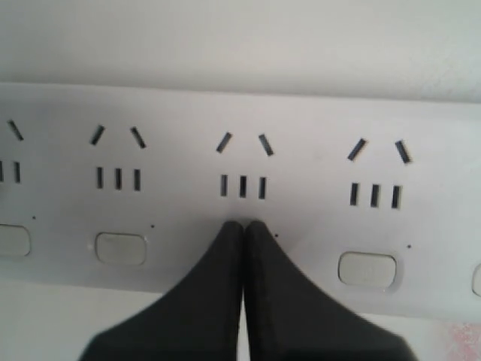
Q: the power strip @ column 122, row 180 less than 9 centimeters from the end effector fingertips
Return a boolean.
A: True
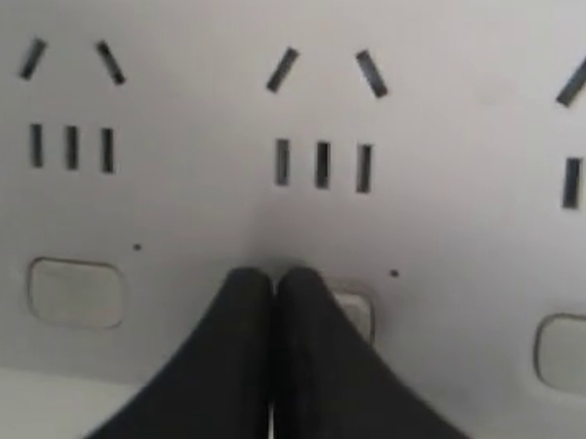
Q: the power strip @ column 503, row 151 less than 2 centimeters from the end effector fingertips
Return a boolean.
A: False
